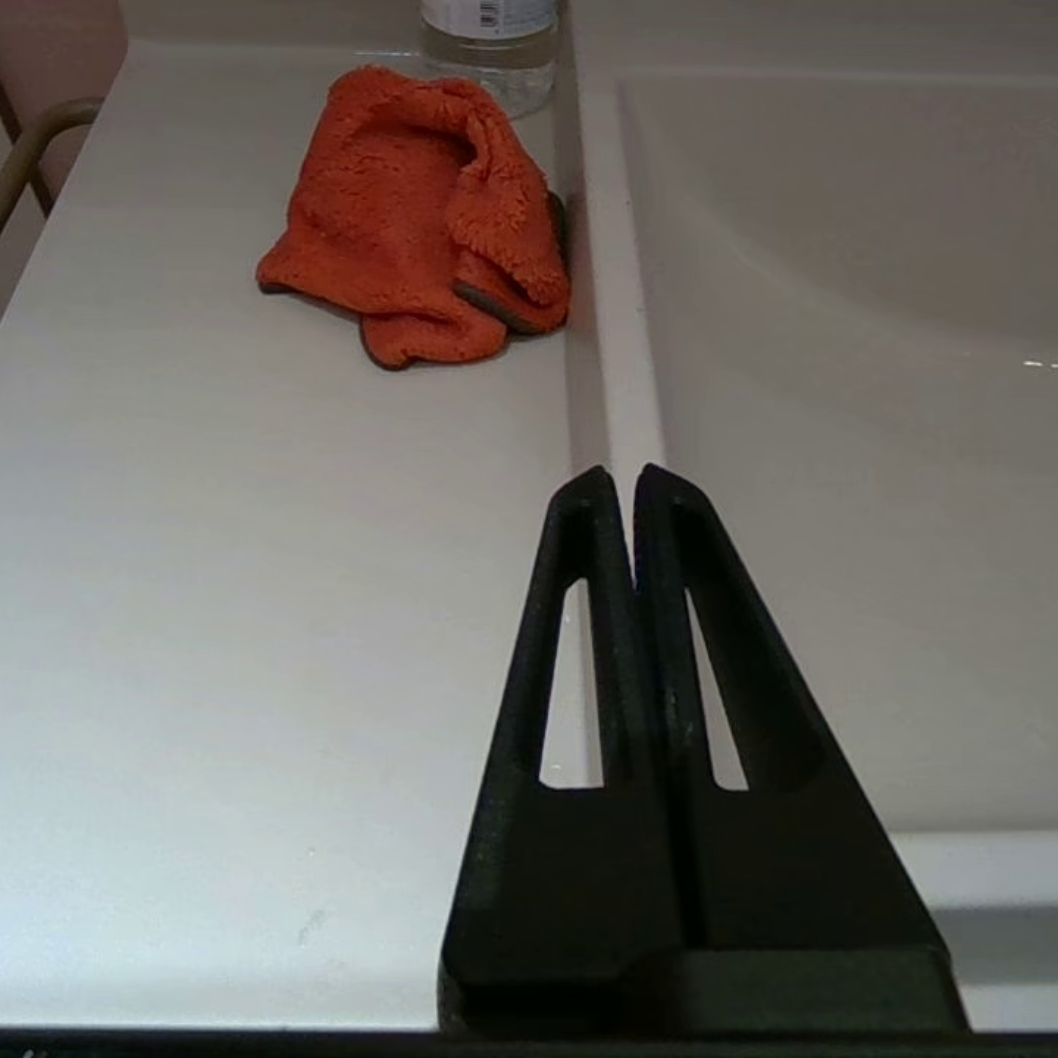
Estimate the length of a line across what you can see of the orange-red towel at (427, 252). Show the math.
True size ≈ 10.5 cm
Endpoints: (382, 364), (490, 99)
Size in pixels = √((490 − 382)² + (364 − 99)²) = 286 px
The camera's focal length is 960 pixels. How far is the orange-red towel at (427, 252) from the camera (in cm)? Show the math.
Distance from the camera = focal length × true size / size in pixels = 960 × 10.5 / 286 = 35.2 cm
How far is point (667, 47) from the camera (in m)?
0.415
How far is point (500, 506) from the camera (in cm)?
32.4
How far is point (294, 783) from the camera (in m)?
0.261
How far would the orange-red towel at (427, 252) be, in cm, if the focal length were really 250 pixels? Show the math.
Distance from the camera = focal length × true size / size in pixels = 250 × 10.5 / 286 = 9.2 cm
